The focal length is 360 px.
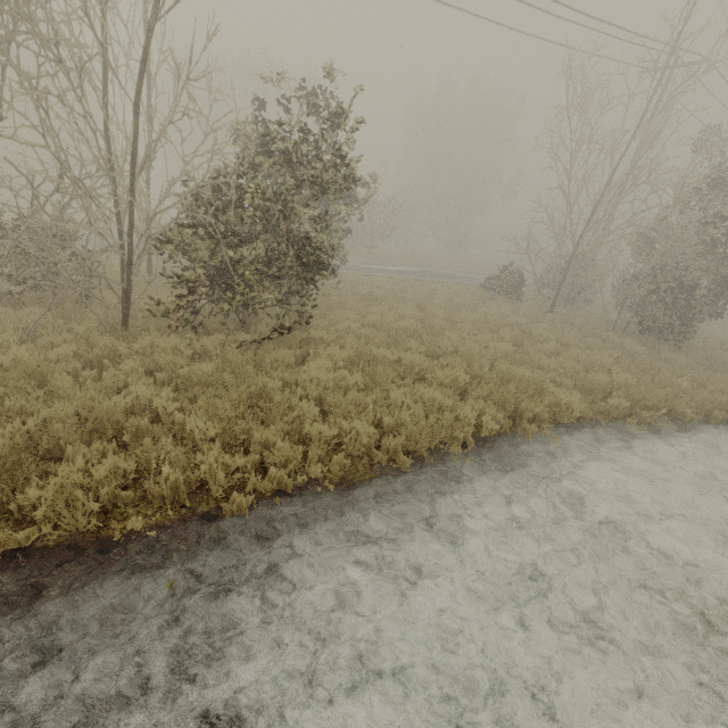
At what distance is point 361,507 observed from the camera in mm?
4625

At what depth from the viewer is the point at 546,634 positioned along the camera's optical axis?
145 inches

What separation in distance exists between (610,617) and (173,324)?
26.7 feet

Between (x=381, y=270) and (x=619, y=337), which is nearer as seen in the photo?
(x=619, y=337)

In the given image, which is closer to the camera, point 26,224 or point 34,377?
point 34,377

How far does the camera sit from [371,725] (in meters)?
2.81

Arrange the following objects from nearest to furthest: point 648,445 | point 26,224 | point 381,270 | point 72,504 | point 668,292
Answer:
1. point 72,504
2. point 26,224
3. point 648,445
4. point 668,292
5. point 381,270

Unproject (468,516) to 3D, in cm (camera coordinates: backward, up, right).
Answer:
(-487, -205, 139)

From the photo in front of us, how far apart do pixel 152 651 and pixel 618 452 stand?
7.83m

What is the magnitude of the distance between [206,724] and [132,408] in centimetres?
439

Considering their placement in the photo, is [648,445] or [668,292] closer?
[648,445]

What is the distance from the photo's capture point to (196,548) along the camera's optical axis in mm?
3754

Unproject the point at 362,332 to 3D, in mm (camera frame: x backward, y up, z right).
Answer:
(-9867, 848, -46)

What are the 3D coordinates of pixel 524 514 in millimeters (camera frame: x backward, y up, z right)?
(-5125, -2122, 2266)

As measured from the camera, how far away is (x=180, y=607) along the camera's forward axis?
3.25 metres

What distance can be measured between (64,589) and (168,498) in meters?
1.12

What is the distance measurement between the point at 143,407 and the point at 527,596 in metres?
5.78

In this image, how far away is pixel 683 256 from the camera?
14.3 meters

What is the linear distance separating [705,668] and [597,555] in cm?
127

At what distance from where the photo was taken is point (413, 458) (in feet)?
18.7

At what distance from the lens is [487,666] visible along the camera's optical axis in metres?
3.31

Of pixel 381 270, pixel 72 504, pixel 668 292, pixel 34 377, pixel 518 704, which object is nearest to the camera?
pixel 518 704
